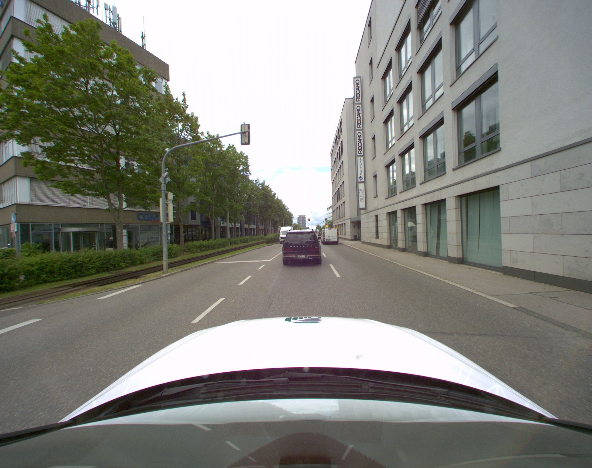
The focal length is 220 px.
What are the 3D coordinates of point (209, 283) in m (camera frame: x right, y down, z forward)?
(-2.95, 1.64, 7.23)

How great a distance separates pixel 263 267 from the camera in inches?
399

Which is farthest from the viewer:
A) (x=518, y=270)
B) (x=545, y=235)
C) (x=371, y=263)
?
(x=371, y=263)

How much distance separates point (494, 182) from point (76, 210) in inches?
1074

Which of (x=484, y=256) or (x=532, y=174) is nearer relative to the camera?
(x=532, y=174)

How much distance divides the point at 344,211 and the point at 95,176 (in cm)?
3248

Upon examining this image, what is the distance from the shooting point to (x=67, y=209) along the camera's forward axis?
18.0 meters

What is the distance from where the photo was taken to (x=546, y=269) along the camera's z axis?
5.67 metres

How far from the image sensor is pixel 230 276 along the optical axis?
8.45 m

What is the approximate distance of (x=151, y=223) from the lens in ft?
77.3

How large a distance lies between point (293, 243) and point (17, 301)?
28.4 ft

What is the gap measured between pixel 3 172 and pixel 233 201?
19710mm

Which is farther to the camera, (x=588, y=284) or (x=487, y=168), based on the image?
(x=487, y=168)

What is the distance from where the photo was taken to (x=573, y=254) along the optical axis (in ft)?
16.7

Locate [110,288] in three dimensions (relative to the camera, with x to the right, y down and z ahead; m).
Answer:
(-6.23, 1.83, 7.30)

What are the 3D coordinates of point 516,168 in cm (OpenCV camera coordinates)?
(621, -183, 637)

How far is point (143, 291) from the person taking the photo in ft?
22.1

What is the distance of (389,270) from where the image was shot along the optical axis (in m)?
8.53

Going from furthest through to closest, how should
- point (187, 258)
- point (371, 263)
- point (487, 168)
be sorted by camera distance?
point (187, 258) > point (371, 263) > point (487, 168)

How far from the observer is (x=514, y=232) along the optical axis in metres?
6.54

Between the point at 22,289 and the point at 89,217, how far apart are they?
1439 centimetres

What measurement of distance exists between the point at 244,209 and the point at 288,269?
32.7 meters

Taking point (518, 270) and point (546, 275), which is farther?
point (518, 270)
